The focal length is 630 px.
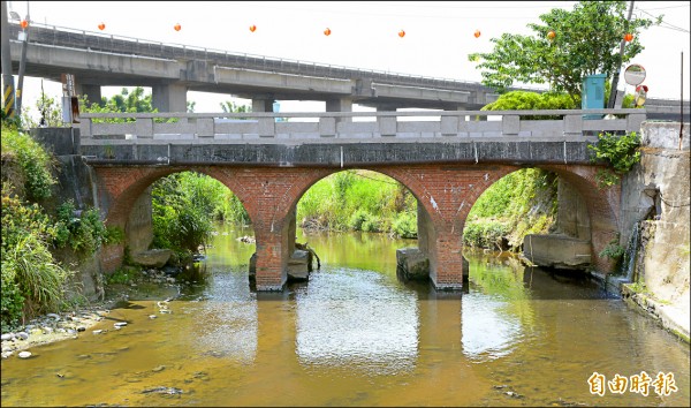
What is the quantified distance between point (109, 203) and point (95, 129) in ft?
6.90

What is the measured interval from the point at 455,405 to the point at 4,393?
24.4 feet

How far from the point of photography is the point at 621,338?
44.3 feet

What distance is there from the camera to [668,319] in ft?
45.4

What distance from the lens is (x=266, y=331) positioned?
14.4m

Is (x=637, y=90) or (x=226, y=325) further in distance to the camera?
(x=637, y=90)

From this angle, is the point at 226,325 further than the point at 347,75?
No

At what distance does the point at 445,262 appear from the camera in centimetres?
1778

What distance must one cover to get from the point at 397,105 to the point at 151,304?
1411 inches

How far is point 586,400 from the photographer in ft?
34.0

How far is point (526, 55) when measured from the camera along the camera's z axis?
72.8ft

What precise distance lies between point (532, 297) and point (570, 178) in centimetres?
378

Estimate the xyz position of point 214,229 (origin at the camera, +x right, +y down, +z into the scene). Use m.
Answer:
(-6.40, 1.27, 30.97)

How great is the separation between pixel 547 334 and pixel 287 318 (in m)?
6.05

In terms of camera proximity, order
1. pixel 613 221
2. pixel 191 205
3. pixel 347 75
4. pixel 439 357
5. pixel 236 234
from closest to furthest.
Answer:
pixel 439 357 < pixel 613 221 < pixel 191 205 < pixel 236 234 < pixel 347 75

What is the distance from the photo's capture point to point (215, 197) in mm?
29938

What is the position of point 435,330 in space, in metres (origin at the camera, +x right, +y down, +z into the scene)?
(2.07, 2.89, 14.48)

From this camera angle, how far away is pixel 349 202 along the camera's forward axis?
110 feet

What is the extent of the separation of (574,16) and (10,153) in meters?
17.3

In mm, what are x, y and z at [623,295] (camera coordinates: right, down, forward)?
(7362, 2423, 16750)

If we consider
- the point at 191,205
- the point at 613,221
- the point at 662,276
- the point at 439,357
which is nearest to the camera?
the point at 439,357

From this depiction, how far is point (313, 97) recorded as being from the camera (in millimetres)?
43375

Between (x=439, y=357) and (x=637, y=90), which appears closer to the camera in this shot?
(x=439, y=357)
